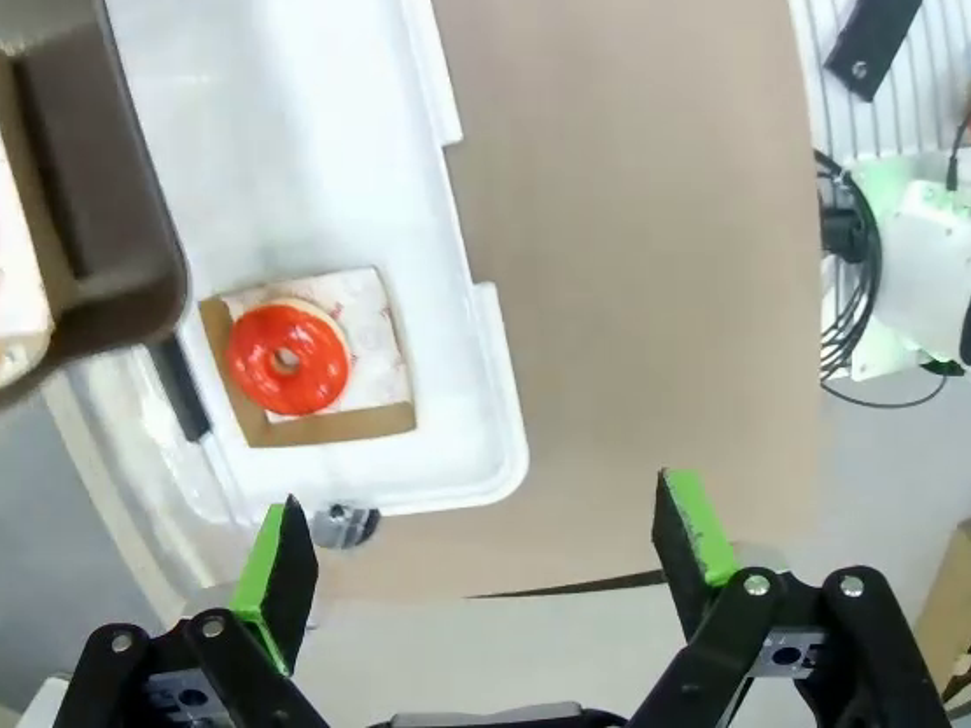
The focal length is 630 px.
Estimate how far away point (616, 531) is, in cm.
51.6
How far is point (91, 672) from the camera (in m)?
0.083
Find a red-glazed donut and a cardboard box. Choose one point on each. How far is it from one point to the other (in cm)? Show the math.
Red-glazed donut: at (287, 350), depth ≈ 45.8 cm
Cardboard box: at (387, 420), depth ≈ 47.6 cm
Difference in the image plane ≈ 9.0 cm
Depth difference = 47.6 - 45.8 = 1.8 cm
Distance = √(difference in the image plane² + depth difference²) = √(9.0² + 1.8²) = 9.2 cm
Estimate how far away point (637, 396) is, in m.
0.471
